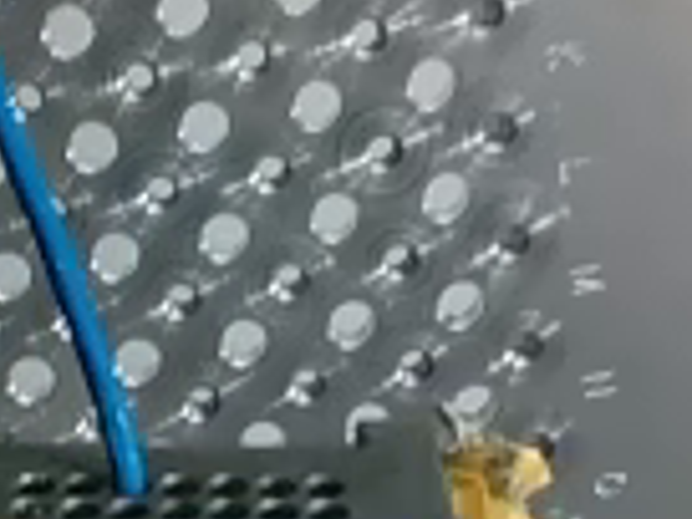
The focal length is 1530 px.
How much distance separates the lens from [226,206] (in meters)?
0.280

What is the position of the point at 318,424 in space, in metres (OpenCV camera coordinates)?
(-0.005, 0.032, 0.295)

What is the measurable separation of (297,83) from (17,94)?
0.050 meters

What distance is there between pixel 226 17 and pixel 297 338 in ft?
0.197

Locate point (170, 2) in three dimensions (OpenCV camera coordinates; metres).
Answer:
(-0.031, -0.044, 0.271)

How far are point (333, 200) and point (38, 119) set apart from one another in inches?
2.18

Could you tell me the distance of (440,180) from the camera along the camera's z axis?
0.285m

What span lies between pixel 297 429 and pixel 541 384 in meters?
0.048

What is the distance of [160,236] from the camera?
0.919 feet

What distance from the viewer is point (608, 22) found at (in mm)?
288

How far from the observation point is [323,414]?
0.965 feet

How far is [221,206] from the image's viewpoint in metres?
0.280

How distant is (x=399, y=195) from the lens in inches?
11.21

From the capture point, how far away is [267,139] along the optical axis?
27.9cm

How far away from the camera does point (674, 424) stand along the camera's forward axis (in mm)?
314

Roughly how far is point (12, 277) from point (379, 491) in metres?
0.173

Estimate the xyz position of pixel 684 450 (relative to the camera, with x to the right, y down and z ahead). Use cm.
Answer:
(6.8, 3.9, 31.7)
